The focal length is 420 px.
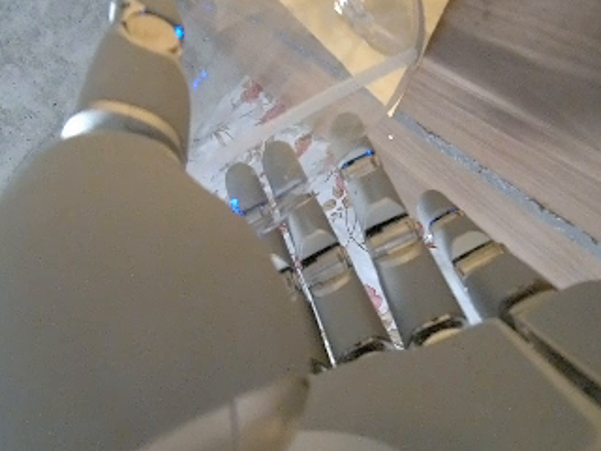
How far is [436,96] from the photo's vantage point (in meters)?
0.241

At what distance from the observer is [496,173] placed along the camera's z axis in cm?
25.1

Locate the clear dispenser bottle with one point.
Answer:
(318, 2)

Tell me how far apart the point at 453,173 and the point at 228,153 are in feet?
0.717

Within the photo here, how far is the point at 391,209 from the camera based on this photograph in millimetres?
128

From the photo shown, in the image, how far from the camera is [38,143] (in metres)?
0.775

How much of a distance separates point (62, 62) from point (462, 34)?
2.460ft

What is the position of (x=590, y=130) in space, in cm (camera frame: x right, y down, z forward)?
(10.6, -3.1, 15.8)

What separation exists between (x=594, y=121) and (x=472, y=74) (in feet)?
0.186

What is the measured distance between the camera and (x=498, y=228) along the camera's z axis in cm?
32.4

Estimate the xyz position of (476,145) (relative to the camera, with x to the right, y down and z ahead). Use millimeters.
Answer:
(100, -41, 245)

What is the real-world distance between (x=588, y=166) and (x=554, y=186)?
0.115 ft

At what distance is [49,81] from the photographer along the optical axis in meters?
0.733

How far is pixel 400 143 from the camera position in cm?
36.1

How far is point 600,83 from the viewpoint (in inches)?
5.48
